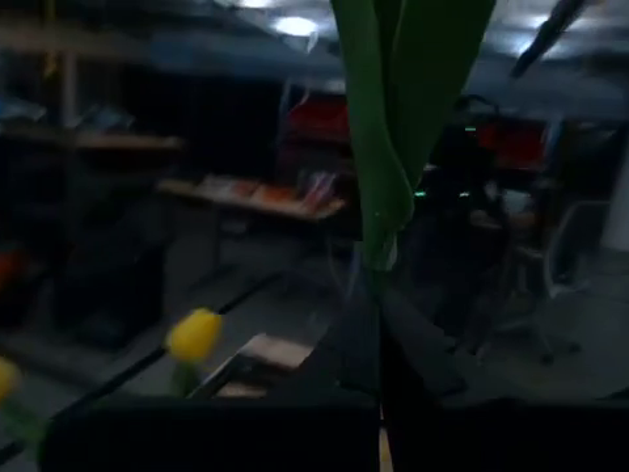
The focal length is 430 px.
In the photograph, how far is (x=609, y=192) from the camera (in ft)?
13.57

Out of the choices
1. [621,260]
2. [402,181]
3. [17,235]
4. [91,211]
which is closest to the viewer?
[402,181]

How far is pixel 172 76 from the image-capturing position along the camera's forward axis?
13.199 ft

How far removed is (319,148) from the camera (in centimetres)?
396.0

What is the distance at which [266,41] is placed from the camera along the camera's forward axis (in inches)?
160.82

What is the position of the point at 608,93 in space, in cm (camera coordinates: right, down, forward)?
(285.2, -138.1, 391.1)

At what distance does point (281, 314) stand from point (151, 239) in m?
1.02

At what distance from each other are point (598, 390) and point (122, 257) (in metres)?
2.97

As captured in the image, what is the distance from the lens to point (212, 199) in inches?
124.55

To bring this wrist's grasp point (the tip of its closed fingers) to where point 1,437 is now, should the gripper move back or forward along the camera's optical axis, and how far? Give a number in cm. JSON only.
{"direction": "forward", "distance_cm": 164.8}

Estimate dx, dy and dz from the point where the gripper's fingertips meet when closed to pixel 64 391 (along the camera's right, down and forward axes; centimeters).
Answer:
(-119.4, 71.4, 195.3)

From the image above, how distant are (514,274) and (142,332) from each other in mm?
2547

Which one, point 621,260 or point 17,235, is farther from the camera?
point 621,260

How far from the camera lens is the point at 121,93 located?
366.3 centimetres

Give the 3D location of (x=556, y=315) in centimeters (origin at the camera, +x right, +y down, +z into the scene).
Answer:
(215.1, 70.5, 361.5)

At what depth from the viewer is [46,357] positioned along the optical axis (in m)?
2.31

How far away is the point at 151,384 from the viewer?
2.19 m

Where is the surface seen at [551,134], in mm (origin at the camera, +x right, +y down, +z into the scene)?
(2343, -1007, 4043)

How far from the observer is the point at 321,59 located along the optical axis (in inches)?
166.23

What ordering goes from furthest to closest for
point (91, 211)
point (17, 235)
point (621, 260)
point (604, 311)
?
point (621, 260) → point (604, 311) → point (91, 211) → point (17, 235)

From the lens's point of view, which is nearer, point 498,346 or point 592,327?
point 498,346

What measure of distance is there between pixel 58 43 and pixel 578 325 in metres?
4.64

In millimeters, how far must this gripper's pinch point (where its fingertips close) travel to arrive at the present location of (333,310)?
3197

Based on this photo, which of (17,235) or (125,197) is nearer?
(17,235)

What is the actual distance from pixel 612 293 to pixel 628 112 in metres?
1.84

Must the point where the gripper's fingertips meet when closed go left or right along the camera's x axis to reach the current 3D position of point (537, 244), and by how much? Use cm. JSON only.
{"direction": "right", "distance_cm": 159.3}

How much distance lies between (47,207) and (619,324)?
4.74 m
